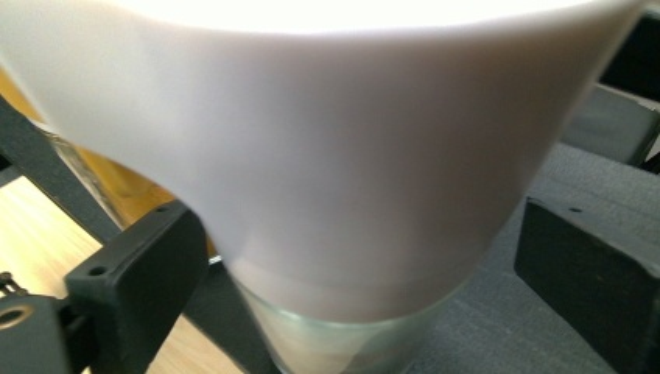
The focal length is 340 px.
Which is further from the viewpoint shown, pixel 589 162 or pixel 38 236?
pixel 38 236

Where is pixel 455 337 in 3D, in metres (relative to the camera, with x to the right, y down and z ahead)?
(0.049, 0.059, 0.131)

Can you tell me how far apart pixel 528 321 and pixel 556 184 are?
82mm

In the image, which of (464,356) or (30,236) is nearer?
(464,356)

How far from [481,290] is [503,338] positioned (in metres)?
0.020

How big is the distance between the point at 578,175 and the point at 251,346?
188 millimetres

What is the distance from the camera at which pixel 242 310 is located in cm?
14.0

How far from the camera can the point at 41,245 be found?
388 millimetres

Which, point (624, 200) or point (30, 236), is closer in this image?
point (624, 200)

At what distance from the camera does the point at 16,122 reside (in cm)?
22.2

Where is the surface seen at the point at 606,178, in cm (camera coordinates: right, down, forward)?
(15.1, -0.4, 18.3)

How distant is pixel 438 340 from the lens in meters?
0.131

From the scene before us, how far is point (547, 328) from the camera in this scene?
0.134 metres

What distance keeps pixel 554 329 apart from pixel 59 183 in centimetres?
25.2

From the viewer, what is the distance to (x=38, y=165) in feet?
0.642

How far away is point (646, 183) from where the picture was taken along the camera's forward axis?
18.1 centimetres

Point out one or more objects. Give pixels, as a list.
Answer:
- jar (343, 194)

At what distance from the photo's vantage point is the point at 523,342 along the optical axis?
131 millimetres
